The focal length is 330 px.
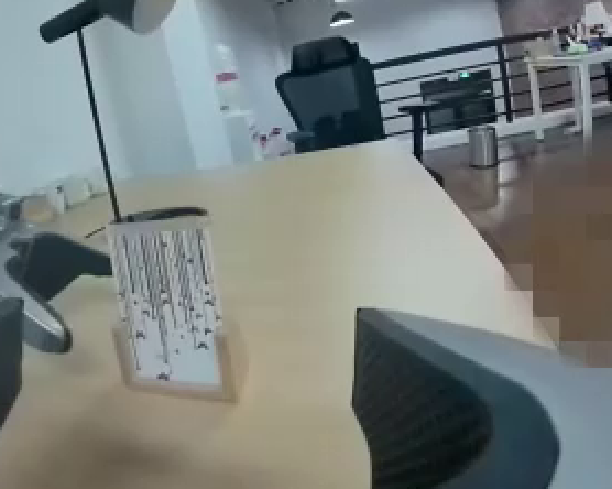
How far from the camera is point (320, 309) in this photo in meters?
0.350

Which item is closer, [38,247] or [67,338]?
[67,338]

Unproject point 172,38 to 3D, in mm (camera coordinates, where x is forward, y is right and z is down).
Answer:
(1154, -527, -871)

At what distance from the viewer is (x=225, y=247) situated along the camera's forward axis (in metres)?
0.499

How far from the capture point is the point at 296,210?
593 mm

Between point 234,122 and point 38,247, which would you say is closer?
point 38,247

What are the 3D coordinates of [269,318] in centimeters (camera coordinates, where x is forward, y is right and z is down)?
(34.4, -3.4, 7.4)

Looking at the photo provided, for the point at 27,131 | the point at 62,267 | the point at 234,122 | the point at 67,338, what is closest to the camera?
the point at 67,338

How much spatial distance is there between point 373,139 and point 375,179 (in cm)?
108.9

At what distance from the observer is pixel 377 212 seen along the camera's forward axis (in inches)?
21.08

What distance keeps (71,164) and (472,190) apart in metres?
2.436

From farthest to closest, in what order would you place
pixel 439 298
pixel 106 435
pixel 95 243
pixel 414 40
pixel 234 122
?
1. pixel 414 40
2. pixel 234 122
3. pixel 95 243
4. pixel 439 298
5. pixel 106 435

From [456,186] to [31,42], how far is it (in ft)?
8.856

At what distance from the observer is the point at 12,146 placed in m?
0.650

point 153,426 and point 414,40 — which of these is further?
point 414,40

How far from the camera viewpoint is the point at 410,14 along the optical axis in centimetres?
413.8

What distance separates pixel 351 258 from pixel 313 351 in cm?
15.4

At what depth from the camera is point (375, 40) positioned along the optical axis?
425.1 cm

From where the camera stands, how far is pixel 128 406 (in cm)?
24.5

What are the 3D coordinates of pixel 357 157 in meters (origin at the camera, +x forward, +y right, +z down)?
(0.842, 0.134, -0.209)

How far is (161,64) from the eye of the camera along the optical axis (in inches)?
44.46

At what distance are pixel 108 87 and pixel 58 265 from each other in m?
1.188

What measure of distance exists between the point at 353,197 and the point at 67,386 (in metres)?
0.509
